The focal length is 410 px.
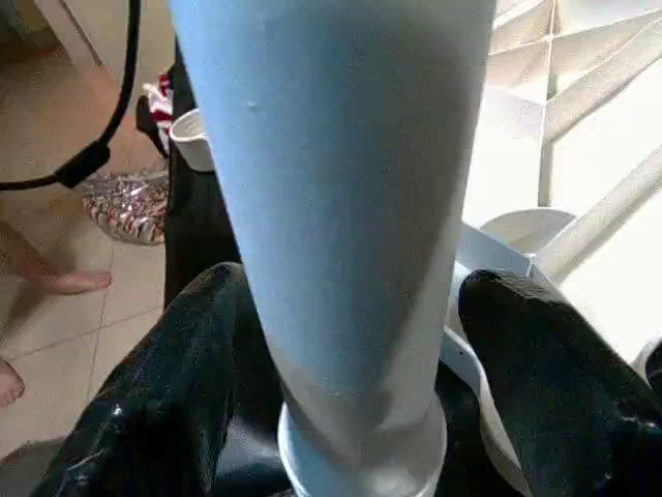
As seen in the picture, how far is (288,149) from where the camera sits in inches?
2.01

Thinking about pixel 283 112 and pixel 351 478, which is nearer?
pixel 283 112

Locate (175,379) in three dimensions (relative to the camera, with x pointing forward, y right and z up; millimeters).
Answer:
(65, -25, -20)

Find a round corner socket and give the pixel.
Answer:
[528, 229]

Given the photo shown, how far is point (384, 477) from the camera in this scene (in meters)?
0.095

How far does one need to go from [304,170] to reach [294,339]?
35 millimetres

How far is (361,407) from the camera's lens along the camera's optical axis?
0.082 meters

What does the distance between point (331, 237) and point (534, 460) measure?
56 mm

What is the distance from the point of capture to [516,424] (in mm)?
78

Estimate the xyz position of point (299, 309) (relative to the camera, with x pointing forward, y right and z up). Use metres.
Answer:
(0.068, -0.005, -0.009)

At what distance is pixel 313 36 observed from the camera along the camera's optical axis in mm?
43

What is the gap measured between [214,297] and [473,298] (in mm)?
58

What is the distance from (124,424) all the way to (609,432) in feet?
0.226

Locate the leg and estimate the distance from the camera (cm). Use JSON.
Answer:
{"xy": [342, 208], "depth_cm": 5.5}

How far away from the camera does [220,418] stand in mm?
80

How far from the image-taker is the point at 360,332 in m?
0.069

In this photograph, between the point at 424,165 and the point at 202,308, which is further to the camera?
the point at 202,308

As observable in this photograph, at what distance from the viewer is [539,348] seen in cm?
7.3

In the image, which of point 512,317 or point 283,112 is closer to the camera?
point 283,112
